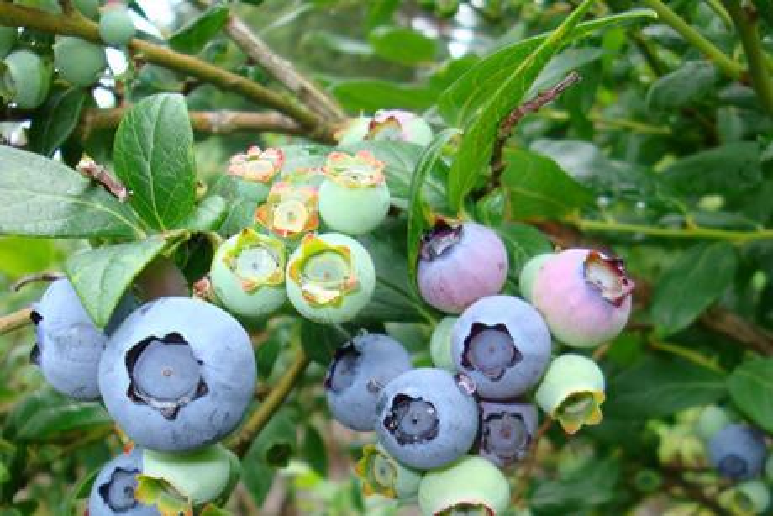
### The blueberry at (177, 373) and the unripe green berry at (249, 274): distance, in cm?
1.5 cm

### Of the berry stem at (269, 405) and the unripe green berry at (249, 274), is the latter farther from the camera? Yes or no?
no

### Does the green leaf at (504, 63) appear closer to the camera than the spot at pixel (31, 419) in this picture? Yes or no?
yes

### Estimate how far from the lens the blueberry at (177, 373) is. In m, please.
0.153 m

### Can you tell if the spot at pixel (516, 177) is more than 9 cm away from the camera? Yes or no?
yes

